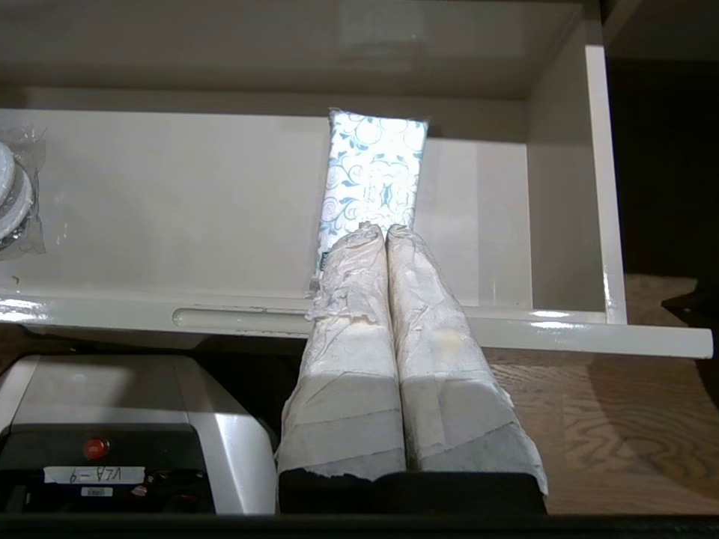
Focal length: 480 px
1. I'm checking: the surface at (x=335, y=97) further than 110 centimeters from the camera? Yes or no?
No
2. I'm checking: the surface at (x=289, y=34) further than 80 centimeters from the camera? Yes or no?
No
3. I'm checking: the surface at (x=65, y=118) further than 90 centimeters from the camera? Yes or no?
No
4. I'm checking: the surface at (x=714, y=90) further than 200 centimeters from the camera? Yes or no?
No
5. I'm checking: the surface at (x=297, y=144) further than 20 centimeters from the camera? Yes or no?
Yes
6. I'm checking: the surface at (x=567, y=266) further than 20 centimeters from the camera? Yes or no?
Yes
